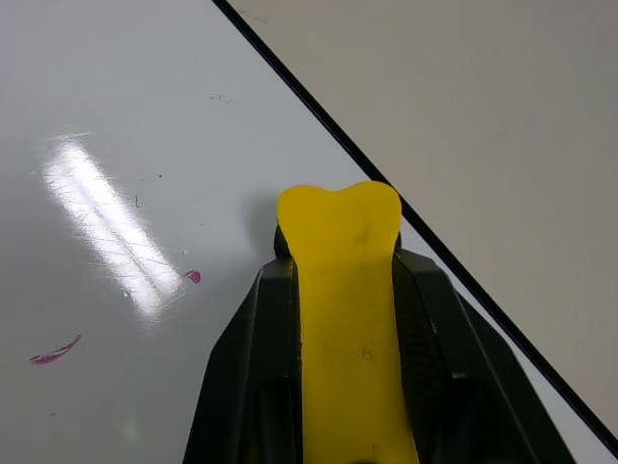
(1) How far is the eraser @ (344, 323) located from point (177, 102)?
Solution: 8.1 cm
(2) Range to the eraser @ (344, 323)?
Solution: 8.6 cm
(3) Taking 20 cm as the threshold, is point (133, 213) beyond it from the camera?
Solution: no
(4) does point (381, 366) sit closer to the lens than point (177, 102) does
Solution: yes
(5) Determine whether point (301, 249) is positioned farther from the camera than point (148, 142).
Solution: no
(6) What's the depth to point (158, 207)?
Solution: 11.0 cm
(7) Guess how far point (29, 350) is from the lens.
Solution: 9.5 cm
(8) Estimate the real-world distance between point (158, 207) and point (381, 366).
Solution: 7.1 cm
